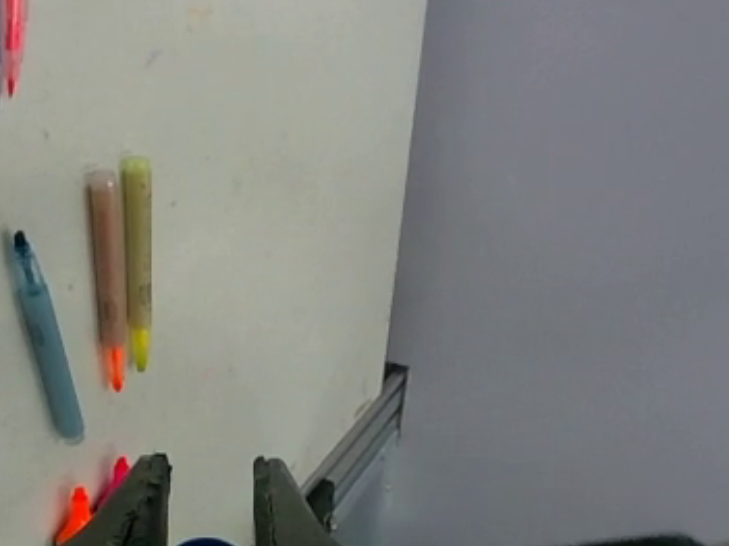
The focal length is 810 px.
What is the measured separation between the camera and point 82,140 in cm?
32.0

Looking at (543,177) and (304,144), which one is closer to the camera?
(304,144)

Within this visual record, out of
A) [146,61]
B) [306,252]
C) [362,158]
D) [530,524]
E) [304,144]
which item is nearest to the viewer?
[146,61]

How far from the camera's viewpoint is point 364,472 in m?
0.799

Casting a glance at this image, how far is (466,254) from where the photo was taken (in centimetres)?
79.4

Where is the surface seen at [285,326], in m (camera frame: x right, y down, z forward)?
(-0.055, 0.037, 0.555)

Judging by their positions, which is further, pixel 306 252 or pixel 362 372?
pixel 362 372

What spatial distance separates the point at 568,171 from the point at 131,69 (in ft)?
1.581

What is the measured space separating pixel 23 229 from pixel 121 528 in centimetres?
22.7

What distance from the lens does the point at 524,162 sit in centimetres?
75.0

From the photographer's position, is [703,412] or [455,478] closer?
[703,412]

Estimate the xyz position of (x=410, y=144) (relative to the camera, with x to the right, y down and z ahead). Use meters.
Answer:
(0.038, -0.112, 0.729)

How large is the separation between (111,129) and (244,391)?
0.228 m

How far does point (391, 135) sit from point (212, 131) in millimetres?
287

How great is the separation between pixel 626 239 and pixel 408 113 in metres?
0.220

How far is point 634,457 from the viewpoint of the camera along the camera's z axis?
2.604 ft

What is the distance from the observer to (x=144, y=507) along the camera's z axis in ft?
0.351

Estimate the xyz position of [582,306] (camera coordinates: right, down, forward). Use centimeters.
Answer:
(19.8, 3.2, 76.9)

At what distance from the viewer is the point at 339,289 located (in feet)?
2.098

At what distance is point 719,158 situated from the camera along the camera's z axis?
0.694m

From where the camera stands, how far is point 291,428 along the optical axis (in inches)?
23.95

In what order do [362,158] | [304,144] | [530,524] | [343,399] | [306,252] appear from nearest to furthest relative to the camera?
[304,144]
[306,252]
[362,158]
[343,399]
[530,524]

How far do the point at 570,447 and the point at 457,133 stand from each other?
325 millimetres
